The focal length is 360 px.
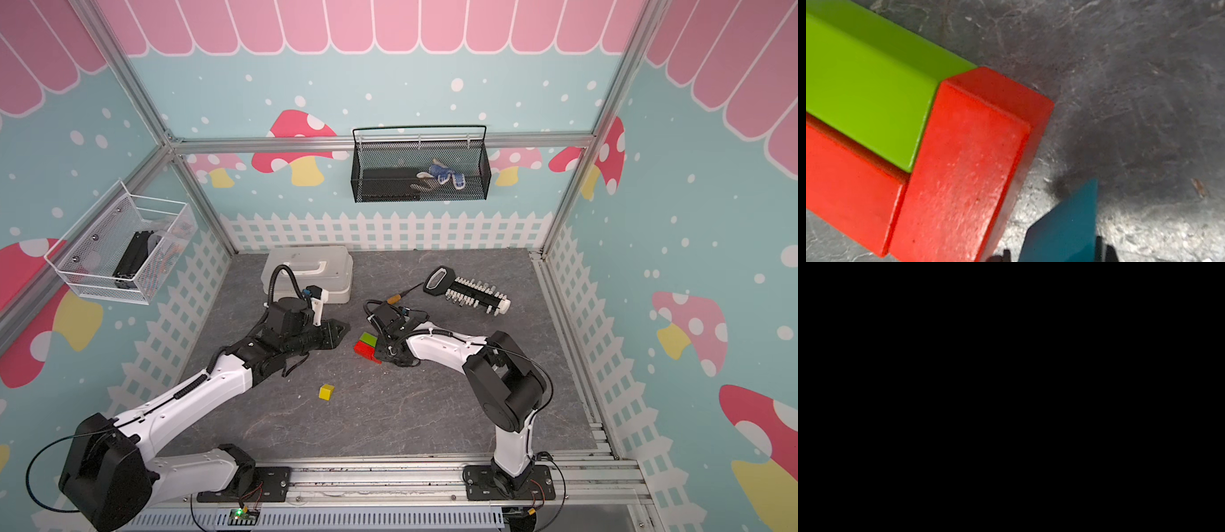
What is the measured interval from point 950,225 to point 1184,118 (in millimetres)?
80

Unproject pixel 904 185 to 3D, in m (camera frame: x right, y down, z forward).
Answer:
(-0.034, 0.015, 0.117)

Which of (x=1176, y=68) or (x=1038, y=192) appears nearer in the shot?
(x=1176, y=68)

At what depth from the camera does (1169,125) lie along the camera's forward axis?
0.113m

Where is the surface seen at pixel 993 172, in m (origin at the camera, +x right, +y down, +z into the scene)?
(-0.006, 0.010, 0.105)

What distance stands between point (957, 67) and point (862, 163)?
4.1cm

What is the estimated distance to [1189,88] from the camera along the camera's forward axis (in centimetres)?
10.8

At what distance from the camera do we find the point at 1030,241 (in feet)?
0.360

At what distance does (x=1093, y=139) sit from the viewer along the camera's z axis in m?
0.123

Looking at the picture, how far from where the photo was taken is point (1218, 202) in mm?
115

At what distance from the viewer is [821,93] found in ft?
0.388

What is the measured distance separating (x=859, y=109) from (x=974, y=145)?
40 mm

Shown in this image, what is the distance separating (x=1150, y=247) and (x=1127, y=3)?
0.078 meters

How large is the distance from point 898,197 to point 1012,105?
0.153 feet

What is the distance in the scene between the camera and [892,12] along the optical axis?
135mm

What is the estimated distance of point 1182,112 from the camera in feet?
0.364

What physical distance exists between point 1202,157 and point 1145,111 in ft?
0.074

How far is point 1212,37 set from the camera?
0.102 metres

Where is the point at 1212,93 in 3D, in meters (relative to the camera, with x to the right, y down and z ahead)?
(0.061, -0.011, 0.106)
